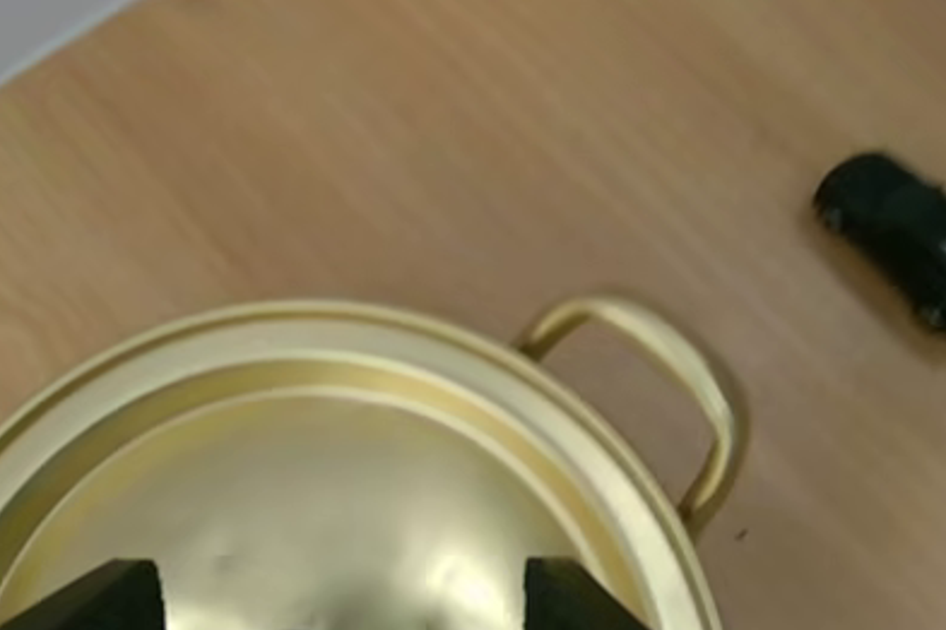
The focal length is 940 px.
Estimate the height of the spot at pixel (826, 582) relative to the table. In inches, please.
about 0.0 inches
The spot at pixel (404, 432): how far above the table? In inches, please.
about 2.7 inches
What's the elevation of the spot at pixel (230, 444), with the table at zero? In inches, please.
about 2.6 inches
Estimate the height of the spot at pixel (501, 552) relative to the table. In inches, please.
about 2.7 inches
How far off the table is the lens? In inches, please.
about 10.4 inches
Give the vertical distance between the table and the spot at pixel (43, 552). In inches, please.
about 2.7 inches
